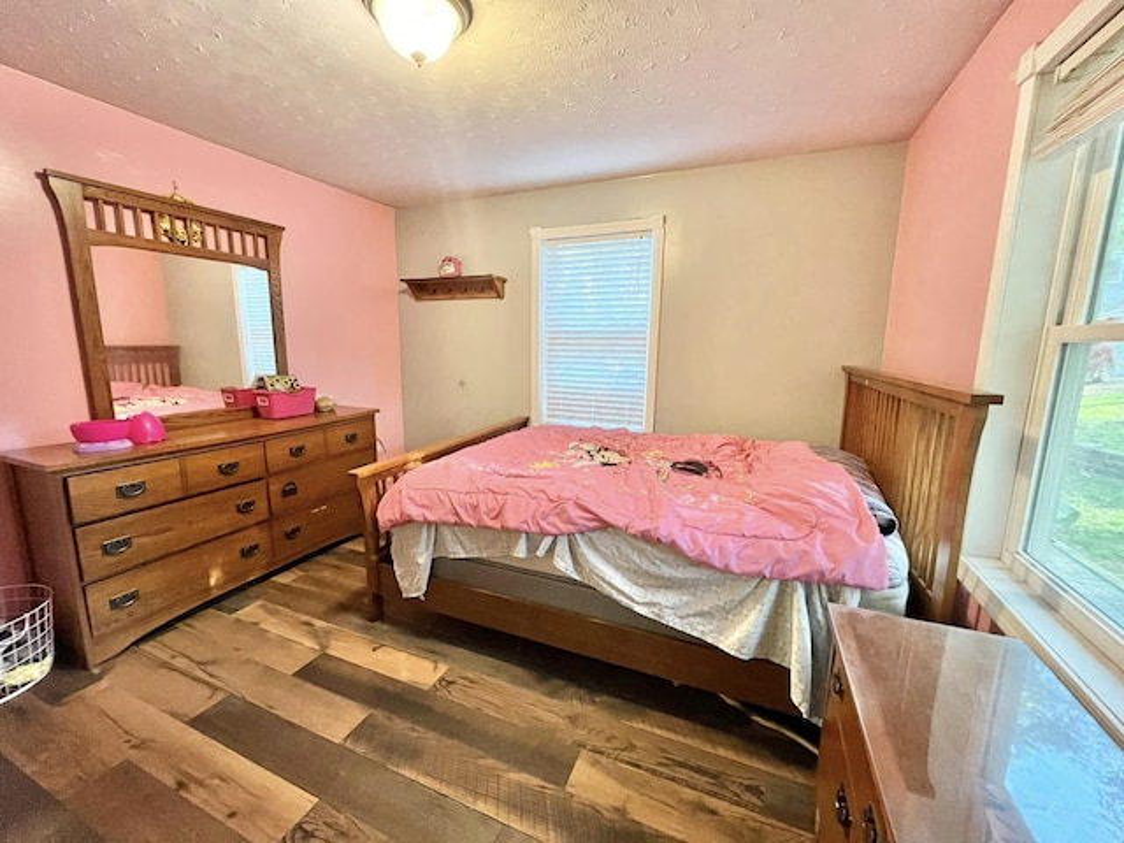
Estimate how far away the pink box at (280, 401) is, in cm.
264.5
